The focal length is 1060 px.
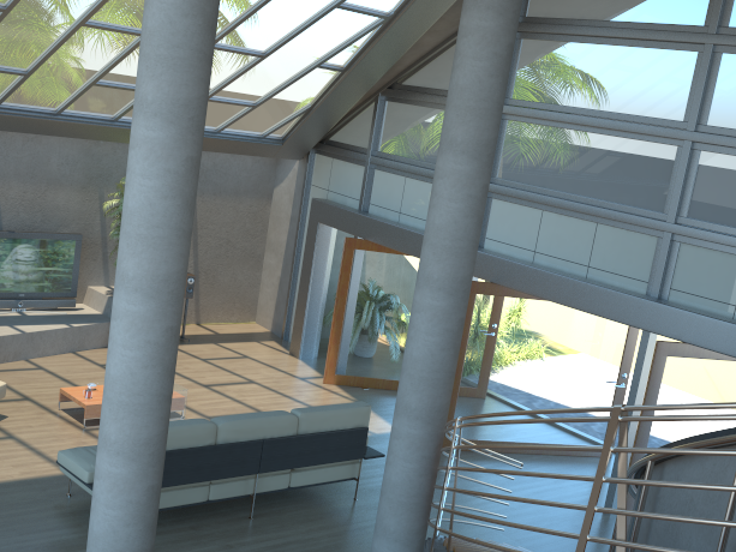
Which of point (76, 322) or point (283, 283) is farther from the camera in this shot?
point (283, 283)

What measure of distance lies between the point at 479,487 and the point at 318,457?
7.16 feet

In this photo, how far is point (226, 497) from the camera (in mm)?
9111

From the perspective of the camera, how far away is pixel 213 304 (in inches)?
646

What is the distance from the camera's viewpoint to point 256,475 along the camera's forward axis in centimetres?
921

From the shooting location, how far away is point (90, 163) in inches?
573

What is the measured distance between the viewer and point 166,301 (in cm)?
568

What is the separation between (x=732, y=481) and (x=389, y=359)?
9.10 meters

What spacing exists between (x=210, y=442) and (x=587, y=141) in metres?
5.13

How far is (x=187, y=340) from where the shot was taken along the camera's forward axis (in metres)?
15.2

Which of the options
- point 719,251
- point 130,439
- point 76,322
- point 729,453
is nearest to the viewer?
point 729,453

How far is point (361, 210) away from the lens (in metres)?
14.3

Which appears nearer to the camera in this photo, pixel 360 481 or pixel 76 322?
pixel 360 481

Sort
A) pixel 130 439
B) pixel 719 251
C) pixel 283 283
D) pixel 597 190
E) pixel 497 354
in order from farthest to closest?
pixel 283 283, pixel 497 354, pixel 597 190, pixel 719 251, pixel 130 439

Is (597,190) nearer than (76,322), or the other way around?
(597,190)

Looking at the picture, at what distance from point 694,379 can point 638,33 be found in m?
3.45

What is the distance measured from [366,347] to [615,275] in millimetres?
4206

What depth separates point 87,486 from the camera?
8.36 metres

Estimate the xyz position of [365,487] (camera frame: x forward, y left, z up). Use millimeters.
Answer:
(10478, 24, -2106)

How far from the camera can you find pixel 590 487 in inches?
455

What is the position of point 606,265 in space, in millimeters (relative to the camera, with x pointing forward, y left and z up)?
(10957, -2444, 100)

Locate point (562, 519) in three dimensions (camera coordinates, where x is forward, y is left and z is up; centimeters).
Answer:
(1048, -193, -241)

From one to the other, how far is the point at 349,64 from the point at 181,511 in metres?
6.07
